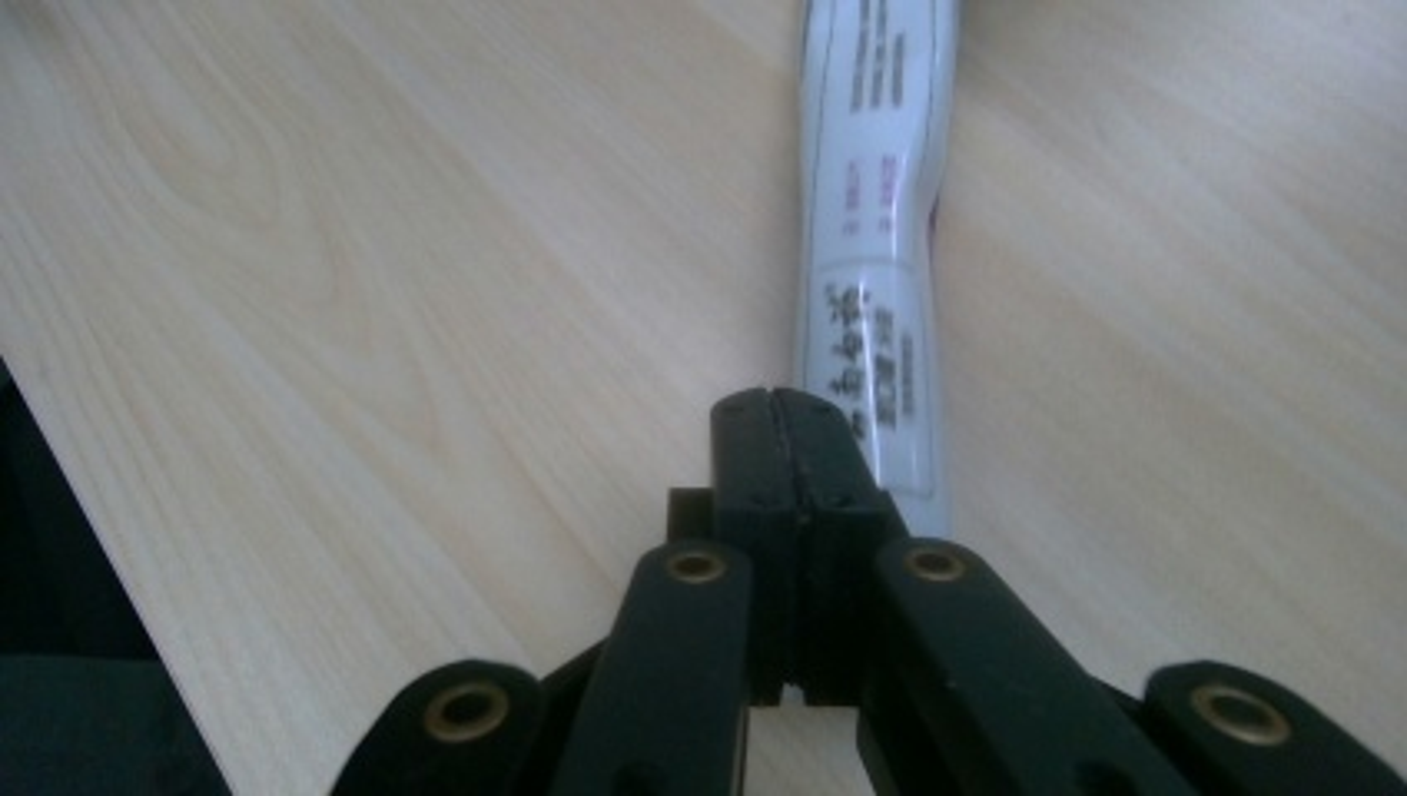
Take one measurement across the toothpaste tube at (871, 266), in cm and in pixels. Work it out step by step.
True size ~ 2.5 cm
Endpoints: (806, 265), (929, 268)
Size in the image = sqrt((929 - 806)**2 + (268 - 265)**2) = 123 px
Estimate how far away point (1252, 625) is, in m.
0.14
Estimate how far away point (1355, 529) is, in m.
0.14
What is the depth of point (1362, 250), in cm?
17.1
